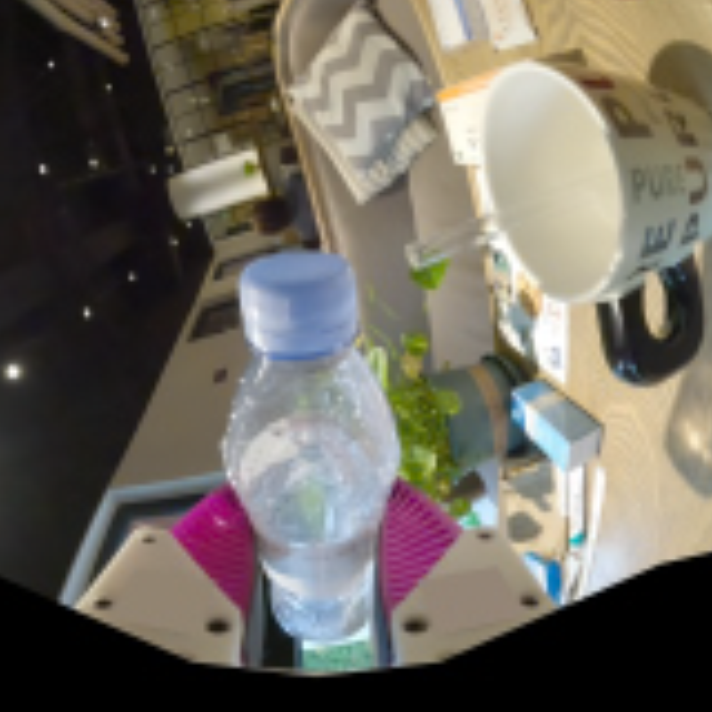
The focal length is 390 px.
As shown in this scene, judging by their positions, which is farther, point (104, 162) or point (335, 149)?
point (104, 162)

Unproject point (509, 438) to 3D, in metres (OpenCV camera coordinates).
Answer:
(0.187, 0.102, 0.439)

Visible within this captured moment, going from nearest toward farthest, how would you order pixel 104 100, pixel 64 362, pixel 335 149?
pixel 335 149 → pixel 64 362 → pixel 104 100

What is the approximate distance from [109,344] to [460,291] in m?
3.44

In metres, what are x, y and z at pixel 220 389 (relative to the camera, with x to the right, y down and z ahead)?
(-0.959, 0.250, 2.652)

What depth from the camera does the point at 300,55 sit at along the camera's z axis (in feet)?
3.19

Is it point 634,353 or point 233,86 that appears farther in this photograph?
point 233,86

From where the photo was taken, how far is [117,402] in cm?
276.5

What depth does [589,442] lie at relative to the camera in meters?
0.30

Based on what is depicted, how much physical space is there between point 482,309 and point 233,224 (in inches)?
228.42

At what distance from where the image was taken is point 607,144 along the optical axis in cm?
8.1

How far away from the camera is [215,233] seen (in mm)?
5927

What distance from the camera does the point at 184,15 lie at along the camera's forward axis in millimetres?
3553

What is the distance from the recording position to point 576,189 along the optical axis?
13.8 cm

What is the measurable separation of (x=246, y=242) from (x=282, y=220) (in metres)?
4.23

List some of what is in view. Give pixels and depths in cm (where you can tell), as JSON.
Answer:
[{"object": "water bottle", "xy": [309, 451]}, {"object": "white mug", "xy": [602, 175]}, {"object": "grey-and-white zigzag cloth", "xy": [367, 104], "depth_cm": 89.0}]

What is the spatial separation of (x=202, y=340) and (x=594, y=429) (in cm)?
365.9

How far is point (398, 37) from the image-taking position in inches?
30.40
